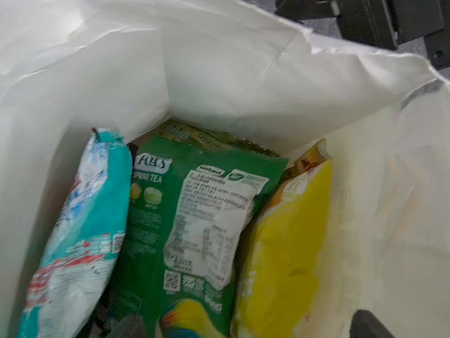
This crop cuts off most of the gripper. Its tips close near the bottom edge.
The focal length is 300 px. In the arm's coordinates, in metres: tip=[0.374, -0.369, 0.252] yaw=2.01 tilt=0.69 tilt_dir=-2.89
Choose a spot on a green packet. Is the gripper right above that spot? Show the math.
Green packet: pixel (205, 178)
Where the gripper would land: (221, 282)
Error right in the image ≈ -0.011 m
Error up in the image ≈ 0.063 m
Image right, in the arm's axes = (cos(yaw), sin(yaw)) = (cos(2.01), sin(2.01)) = (-0.425, 0.905)
Image up, in the arm's axes = (-sin(yaw), cos(yaw)) = (-0.905, -0.425)
Move = error right * image right + error up * image up = -0.011 * (-0.425, 0.905) + 0.063 * (-0.905, -0.425) = (-0.052, -0.037) m
Goal = tip + move = (0.374, -0.369) + (-0.052, -0.037) = (0.322, -0.406) m
Distance to move = sqrt((-0.052)^2 + (-0.037)^2) = 0.064 m
Lined up (within 0.02 m)? 0.064 >= 0.02, so no
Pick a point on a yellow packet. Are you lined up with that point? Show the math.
Yellow packet: pixel (276, 290)
Where the gripper would land: (221, 282)
Error right in the image ≈ 0.028 m
Error up in the image ≈ -0.001 m
Image right, in the arm's axes = (cos(yaw), sin(yaw)) = (cos(2.01), sin(2.01)) = (-0.425, 0.905)
Image up, in the arm's axes = (-sin(yaw), cos(yaw)) = (-0.905, -0.425)
Move = error right * image right + error up * image up = 0.028 * (-0.425, 0.905) + (-0.001) * (-0.905, -0.425) = (-0.011, 0.026) m
Goal = tip + move = (0.374, -0.369) + (-0.011, 0.026) = (0.363, -0.343) m
Distance to move = sqrt((-0.011)^2 + 0.026^2) = 0.028 m
Lined up (within 0.02 m)? 0.028 >= 0.02, so no
